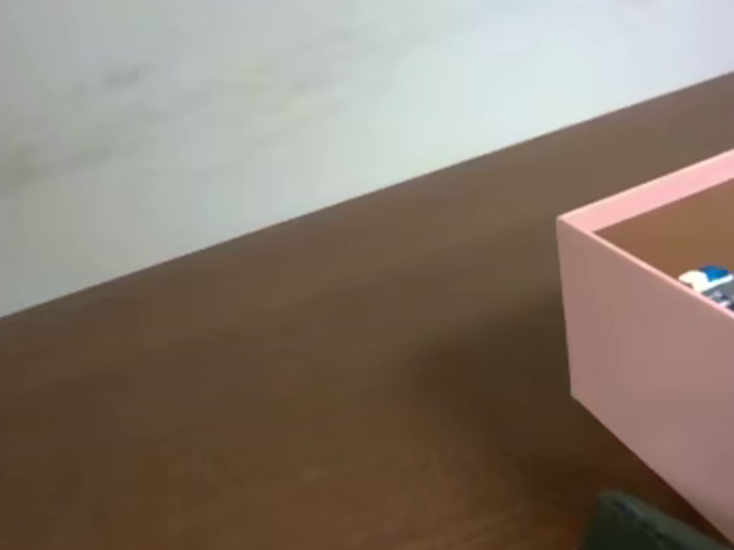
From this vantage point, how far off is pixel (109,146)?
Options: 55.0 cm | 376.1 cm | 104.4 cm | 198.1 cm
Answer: 55.0 cm
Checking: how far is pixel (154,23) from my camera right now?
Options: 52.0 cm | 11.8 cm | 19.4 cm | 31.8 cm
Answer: 52.0 cm
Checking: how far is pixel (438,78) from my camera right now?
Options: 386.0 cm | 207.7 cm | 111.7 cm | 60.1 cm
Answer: 60.1 cm
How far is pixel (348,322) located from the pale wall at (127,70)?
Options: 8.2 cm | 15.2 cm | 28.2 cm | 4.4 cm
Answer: 28.2 cm
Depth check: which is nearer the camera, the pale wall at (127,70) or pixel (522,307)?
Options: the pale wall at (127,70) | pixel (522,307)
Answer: pixel (522,307)
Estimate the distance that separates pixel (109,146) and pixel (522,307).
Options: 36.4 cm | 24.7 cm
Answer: 36.4 cm
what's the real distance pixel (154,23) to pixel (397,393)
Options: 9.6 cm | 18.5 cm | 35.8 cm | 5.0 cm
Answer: 35.8 cm
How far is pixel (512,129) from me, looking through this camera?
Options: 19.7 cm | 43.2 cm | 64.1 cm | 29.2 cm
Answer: 64.1 cm
